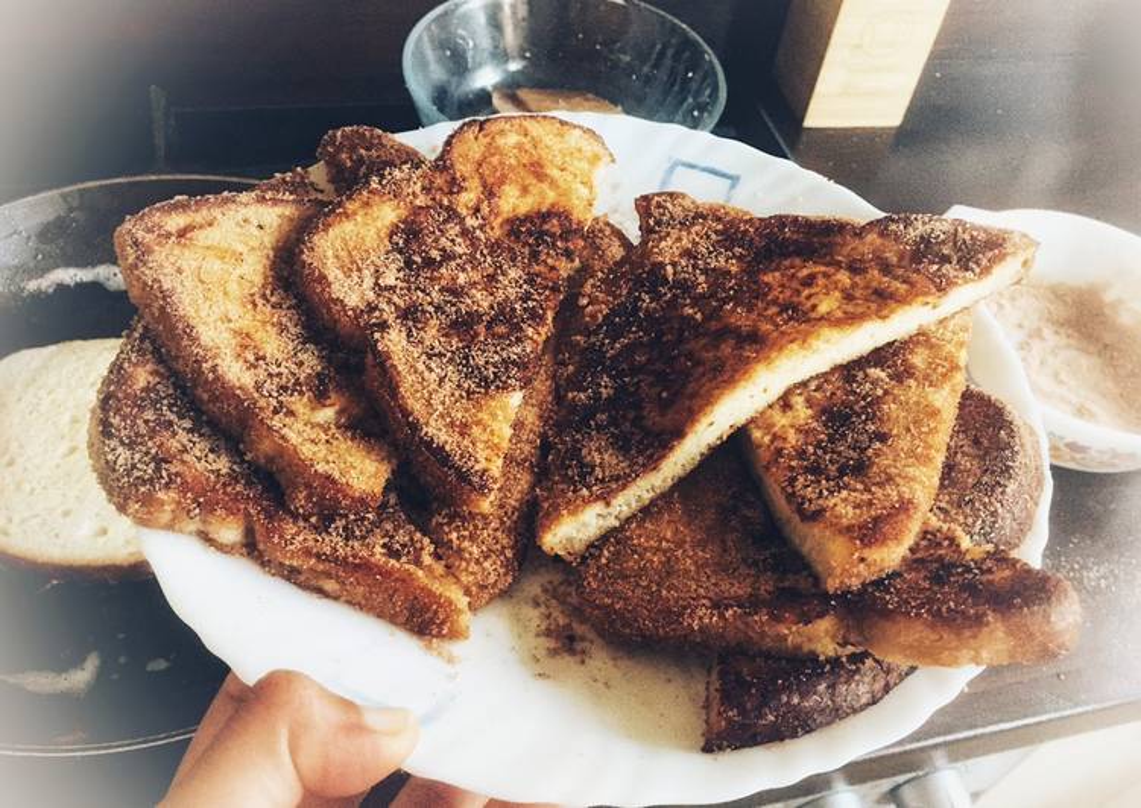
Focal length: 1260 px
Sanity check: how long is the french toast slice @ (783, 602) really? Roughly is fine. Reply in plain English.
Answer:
close to 135 millimetres
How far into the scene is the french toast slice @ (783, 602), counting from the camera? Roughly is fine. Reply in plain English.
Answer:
About 342 millimetres.
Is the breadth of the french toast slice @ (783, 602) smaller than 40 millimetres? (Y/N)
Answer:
N
